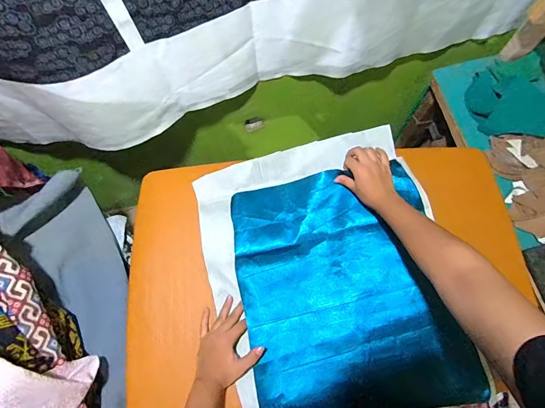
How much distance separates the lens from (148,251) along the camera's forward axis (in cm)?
65.1

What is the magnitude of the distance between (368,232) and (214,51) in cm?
51.2

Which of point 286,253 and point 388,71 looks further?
point 388,71

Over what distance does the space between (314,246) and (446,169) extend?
14.68 inches

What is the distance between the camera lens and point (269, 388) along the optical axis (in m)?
0.543

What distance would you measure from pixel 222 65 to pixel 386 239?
53.5 centimetres

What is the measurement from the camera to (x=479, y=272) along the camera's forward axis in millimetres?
372

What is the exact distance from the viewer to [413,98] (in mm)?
1051

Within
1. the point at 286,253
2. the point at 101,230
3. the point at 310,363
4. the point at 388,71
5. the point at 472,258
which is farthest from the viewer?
the point at 388,71

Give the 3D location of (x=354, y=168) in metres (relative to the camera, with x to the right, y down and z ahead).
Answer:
(0.154, -0.065, 0.609)

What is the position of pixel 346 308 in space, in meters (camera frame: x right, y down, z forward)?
(0.134, 0.190, 0.585)

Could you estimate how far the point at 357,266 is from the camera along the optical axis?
605mm

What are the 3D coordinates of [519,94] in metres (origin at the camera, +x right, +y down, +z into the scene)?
(0.622, -0.275, 0.817)

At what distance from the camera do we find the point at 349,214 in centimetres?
63.7

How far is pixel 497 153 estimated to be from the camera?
79.6cm

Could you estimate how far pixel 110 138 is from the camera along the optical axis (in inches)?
31.11

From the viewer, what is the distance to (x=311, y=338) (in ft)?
1.888

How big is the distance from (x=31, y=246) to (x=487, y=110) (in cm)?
108.8

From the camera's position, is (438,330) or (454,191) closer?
(438,330)

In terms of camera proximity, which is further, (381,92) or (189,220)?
(381,92)

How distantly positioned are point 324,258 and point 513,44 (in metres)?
0.814

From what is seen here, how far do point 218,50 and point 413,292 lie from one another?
0.643 meters

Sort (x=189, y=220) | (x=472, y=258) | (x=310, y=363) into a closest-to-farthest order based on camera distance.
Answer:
1. (x=472, y=258)
2. (x=310, y=363)
3. (x=189, y=220)
